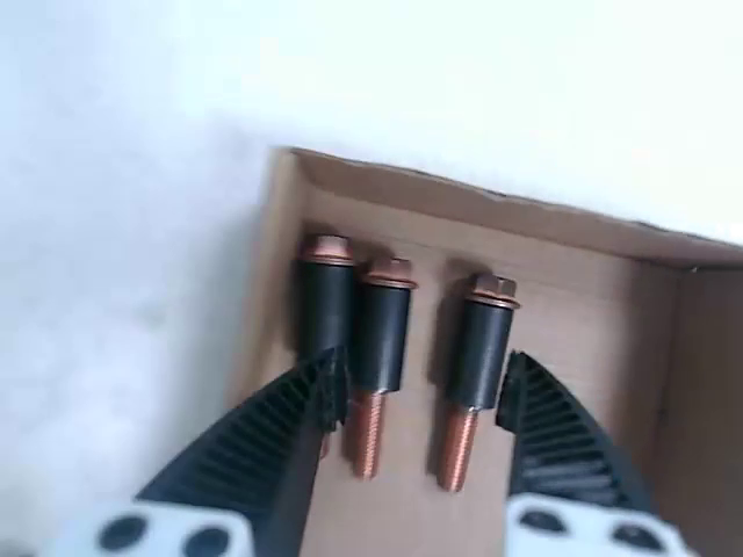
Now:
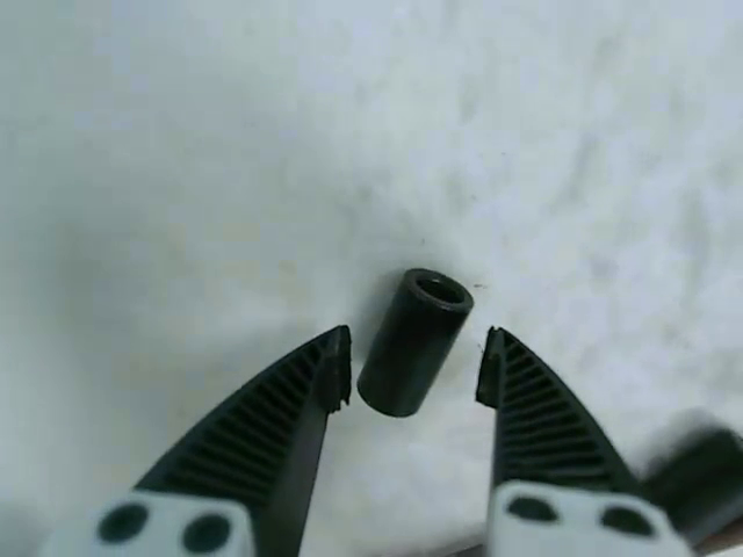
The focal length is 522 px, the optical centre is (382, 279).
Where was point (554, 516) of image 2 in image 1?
on the gripper
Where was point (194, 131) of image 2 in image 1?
out of view
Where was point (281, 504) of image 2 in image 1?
on the gripper
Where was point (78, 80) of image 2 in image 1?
out of view
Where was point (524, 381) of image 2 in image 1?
on the gripper
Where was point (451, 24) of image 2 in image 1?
out of view
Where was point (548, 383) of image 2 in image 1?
on the gripper
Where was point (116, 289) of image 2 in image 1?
out of view
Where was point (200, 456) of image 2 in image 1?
on the gripper
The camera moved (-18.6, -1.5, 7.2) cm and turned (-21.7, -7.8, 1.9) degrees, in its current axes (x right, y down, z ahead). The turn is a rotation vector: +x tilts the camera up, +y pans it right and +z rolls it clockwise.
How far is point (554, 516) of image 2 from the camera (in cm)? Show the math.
Same point in image 1: it moves with the camera, so can't triangulate
Depth ~ 7.6 cm
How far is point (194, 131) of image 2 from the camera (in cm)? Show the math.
Same point in image 1: out of view, so can't triangulate
Depth ~ 12.8 cm
